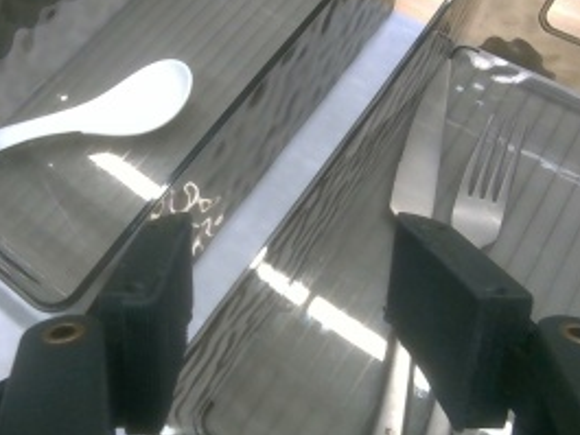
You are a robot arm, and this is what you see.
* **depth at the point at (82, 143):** 10.3 inches
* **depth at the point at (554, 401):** 2.4 inches
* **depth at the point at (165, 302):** 2.9 inches
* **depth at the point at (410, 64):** 7.8 inches
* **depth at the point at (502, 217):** 9.6 inches
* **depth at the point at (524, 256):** 9.3 inches
